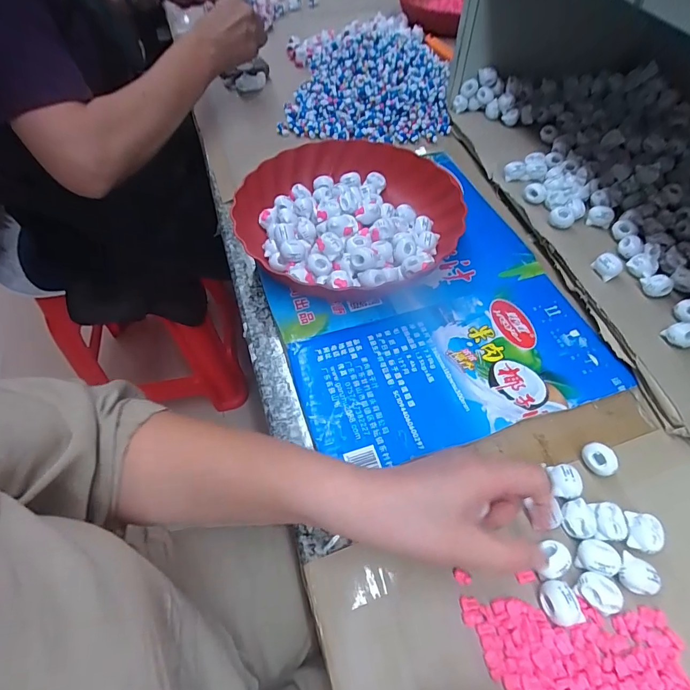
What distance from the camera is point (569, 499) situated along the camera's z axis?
0.309m

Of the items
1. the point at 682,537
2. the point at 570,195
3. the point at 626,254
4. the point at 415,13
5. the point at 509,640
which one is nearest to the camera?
the point at 509,640

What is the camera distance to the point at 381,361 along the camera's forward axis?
394mm

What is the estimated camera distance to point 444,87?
64.7 cm

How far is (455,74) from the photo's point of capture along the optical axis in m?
0.610

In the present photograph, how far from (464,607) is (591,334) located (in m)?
0.277

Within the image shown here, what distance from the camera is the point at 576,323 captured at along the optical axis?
1.368 feet

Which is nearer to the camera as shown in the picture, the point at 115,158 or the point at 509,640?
the point at 509,640

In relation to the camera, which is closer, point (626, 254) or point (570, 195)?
point (626, 254)

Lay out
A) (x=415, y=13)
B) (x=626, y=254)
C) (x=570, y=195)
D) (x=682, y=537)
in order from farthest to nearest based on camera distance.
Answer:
(x=415, y=13) > (x=570, y=195) > (x=626, y=254) > (x=682, y=537)

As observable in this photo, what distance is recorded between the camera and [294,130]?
2.060 feet

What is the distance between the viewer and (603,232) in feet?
1.549

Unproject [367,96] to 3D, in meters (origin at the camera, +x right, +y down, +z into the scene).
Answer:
(0.034, -0.370, 0.622)

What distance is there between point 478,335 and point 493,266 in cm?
9.8

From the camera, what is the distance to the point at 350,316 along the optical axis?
426 millimetres

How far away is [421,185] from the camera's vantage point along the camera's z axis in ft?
1.640

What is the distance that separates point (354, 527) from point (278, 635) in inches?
9.40

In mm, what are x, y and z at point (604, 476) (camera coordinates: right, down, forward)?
(202, 103, 326)

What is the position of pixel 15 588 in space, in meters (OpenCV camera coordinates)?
(-0.138, 0.102, 0.175)

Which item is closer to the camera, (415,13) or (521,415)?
(521,415)

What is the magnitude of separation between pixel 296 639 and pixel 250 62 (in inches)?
32.76

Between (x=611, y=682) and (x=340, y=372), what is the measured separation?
0.277 metres

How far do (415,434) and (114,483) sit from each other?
22.5 cm
